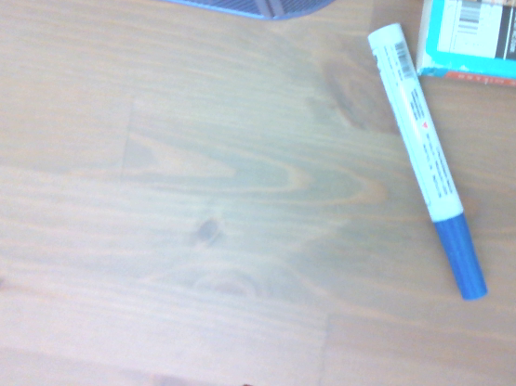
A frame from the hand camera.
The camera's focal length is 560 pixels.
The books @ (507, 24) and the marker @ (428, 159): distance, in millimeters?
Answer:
71
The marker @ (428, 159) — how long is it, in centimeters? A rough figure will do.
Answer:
14
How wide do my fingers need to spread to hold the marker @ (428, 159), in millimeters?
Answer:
16
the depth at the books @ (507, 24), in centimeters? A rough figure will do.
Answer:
26
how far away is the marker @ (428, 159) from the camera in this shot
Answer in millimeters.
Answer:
271
